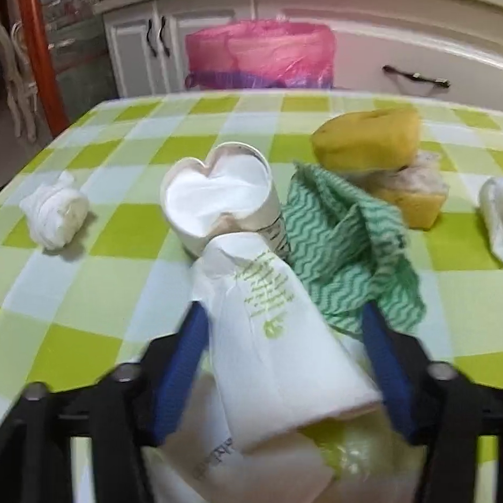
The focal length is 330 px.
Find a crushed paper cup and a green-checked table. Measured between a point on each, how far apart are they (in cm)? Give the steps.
Crushed paper cup: at (217, 201), depth: about 14.8 cm
Green-checked table: at (19, 303), depth: about 16.8 cm
Difference across the image: about 16.4 cm
Depth difference = 16.8 - 14.8 = 2.0 cm
Distance = sqrt(difference across the image^2 + depth difference^2) = sqrt(16.4^2 + 2.0^2) = 16.5 cm
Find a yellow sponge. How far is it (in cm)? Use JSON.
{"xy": [367, 140], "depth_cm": 19.0}
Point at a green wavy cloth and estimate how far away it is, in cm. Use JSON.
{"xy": [351, 244], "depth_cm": 16.5}
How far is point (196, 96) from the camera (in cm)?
42.3
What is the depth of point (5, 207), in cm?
25.3
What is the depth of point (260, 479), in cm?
8.4
